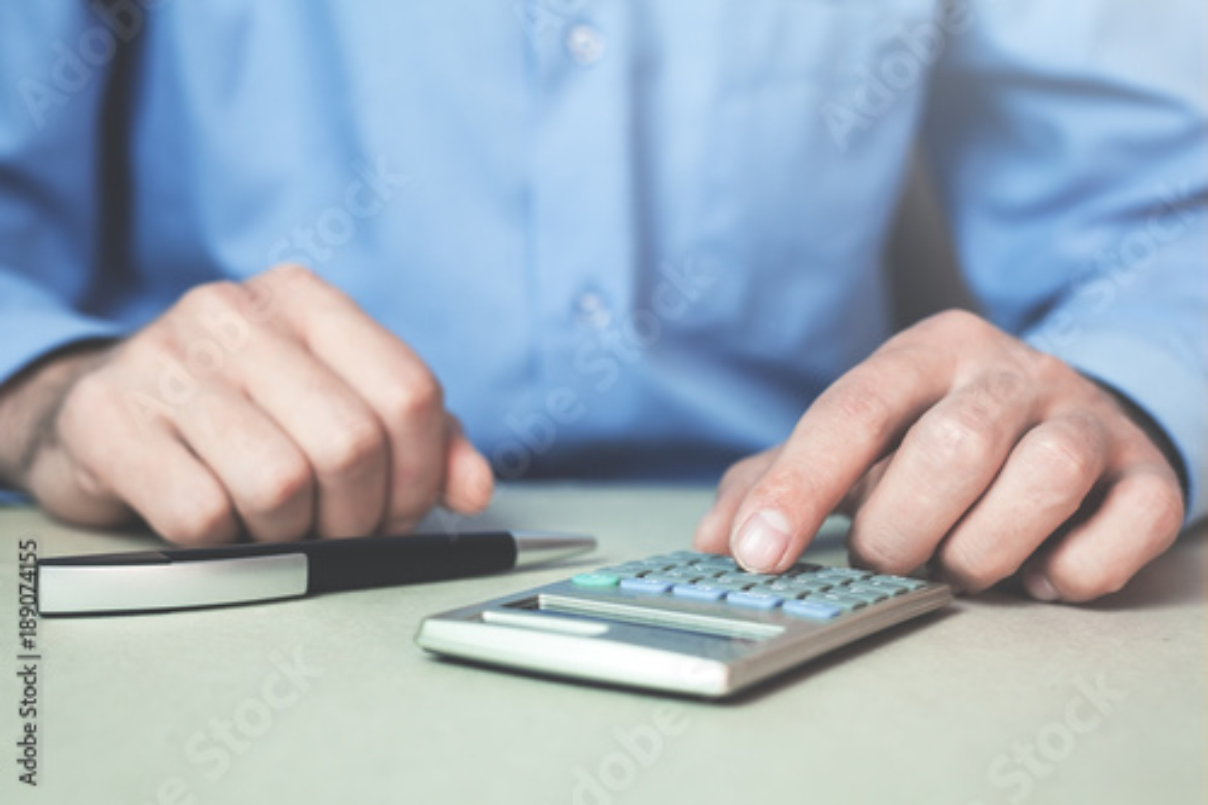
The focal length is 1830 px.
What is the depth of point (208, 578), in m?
0.429
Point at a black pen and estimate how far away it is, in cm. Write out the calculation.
Location: (281, 571)
Edge pixels: (39, 591), (590, 542)
Size in the image = √((590 - 39)² + (591 - 542)²) = 553 px
Physical size ≈ 13.1 cm
Distance = focal length × physical size / size in the image = 1830 × 13.1 / 553 = 43.4 cm
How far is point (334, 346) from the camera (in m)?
0.511
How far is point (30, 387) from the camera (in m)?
0.583
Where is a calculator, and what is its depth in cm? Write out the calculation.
Location: (682, 624)
Edge pixels: (416, 639), (948, 600)
Size in the image = √((948 - 416)² + (639 - 600)²) = 533 px
Physical size ≈ 11.4 cm
Distance = focal length × physical size / size in the image = 1830 × 11.4 / 533 = 39.1 cm
